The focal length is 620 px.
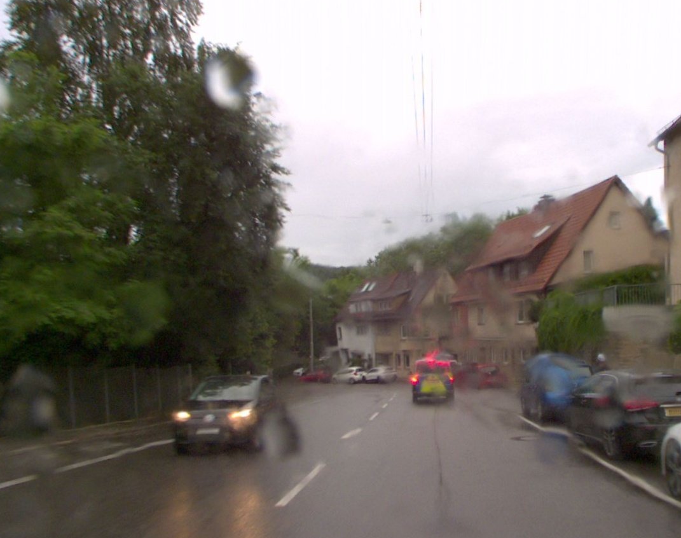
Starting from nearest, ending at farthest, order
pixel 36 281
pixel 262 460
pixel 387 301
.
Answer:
pixel 262 460, pixel 36 281, pixel 387 301

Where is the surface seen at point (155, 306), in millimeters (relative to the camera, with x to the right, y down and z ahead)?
(-5322, 1153, 18554)

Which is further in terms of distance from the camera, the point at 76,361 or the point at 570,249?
the point at 570,249

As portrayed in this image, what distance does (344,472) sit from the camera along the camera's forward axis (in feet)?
28.2

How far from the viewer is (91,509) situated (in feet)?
22.3

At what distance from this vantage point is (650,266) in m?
32.4

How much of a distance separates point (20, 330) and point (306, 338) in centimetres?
6474

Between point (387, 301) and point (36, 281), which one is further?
point (387, 301)

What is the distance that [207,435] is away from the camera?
1170 centimetres

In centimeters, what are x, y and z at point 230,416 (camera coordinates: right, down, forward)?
(-212, 284, 1194)

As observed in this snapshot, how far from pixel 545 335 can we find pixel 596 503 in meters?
24.8

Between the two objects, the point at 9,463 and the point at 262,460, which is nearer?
the point at 262,460

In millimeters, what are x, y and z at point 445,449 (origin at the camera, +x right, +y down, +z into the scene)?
(1993, 3345, 11136)

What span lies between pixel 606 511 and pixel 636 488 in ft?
4.16

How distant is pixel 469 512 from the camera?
20.1 feet

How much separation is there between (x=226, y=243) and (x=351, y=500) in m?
13.1

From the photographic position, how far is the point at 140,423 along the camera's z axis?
18.5 meters

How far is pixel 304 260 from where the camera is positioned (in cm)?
7935

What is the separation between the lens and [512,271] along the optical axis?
4184cm

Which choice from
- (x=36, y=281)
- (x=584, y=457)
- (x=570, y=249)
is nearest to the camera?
(x=584, y=457)

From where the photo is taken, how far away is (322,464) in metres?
9.50

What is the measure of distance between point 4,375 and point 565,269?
3028 centimetres

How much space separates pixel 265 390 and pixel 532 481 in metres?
6.41
